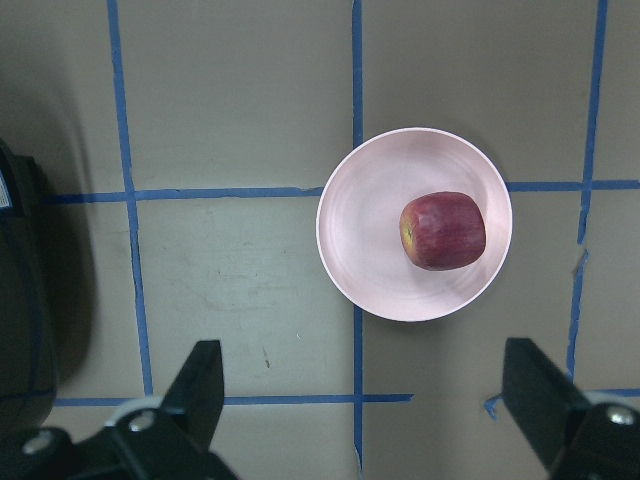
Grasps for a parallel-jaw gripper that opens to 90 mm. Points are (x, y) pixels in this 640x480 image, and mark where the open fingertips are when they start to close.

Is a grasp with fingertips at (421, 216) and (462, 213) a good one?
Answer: No

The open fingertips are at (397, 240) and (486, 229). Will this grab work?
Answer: Yes

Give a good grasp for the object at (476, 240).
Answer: [[394, 234], [489, 225]]

